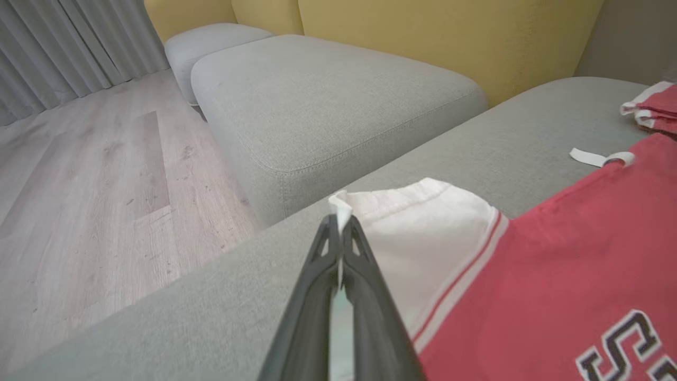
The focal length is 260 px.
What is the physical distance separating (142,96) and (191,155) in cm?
140.6

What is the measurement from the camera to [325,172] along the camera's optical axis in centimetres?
44.1

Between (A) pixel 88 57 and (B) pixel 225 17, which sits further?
(A) pixel 88 57

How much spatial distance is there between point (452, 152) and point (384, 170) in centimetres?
9.3

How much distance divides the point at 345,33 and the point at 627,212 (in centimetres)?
108.0

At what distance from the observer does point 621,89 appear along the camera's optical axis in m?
0.419

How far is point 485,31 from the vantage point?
1.894ft

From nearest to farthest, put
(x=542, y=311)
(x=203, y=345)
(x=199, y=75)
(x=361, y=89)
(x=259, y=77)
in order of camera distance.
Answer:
(x=542, y=311) < (x=203, y=345) < (x=361, y=89) < (x=259, y=77) < (x=199, y=75)

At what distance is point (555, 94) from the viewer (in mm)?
436

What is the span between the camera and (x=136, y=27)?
2391 millimetres

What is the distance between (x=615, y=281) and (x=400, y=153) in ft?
1.198

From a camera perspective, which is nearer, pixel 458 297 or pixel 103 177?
pixel 458 297

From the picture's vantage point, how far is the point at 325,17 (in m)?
1.084

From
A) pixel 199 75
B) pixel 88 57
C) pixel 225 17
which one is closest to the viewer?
pixel 199 75

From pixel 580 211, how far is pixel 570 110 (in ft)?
0.834

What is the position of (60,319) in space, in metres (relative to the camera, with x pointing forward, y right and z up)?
(0.657, -0.757, -0.320)

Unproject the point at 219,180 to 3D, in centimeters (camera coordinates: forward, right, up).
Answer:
(102.9, -47.6, 8.9)

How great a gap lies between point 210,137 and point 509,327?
56.82 inches

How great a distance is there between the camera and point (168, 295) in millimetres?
252

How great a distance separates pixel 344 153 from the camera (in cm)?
45.4

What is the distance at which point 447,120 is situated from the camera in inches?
21.11

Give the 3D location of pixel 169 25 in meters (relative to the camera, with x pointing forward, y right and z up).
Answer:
(1.935, -1.316, 1.379)

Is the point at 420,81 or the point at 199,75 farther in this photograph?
the point at 199,75
